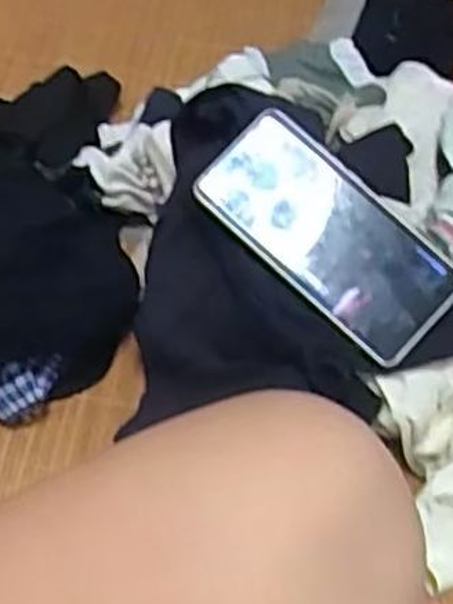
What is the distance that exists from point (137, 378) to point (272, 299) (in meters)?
0.119

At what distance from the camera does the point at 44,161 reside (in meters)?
0.595

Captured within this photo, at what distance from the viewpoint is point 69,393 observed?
1.827ft

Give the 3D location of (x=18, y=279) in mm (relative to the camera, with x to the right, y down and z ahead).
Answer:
(-121, -13, 505)

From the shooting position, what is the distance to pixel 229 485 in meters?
0.329

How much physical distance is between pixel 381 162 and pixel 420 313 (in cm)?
12.8

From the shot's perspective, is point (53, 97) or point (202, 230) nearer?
point (202, 230)

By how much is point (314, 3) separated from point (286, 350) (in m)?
0.443

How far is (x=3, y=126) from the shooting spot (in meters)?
0.623

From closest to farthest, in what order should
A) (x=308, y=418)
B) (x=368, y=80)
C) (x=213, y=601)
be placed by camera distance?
1. (x=213, y=601)
2. (x=308, y=418)
3. (x=368, y=80)

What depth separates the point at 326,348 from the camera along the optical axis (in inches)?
20.00

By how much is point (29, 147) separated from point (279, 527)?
35.9 cm

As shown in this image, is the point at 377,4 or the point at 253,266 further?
the point at 377,4

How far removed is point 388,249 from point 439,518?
0.531 feet

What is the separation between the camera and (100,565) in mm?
318

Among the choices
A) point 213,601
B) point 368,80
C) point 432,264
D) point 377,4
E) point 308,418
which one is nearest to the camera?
point 213,601

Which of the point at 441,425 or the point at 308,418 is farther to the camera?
the point at 441,425

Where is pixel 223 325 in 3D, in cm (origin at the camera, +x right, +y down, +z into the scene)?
(-0.2, 1.4, 52.1)

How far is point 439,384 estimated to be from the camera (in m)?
0.515

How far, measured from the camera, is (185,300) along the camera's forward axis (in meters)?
0.540

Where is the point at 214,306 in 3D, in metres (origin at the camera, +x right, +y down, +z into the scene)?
(-0.007, 0.003, 0.527)

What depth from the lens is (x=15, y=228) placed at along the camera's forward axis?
0.518 meters

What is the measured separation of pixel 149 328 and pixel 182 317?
3.0cm
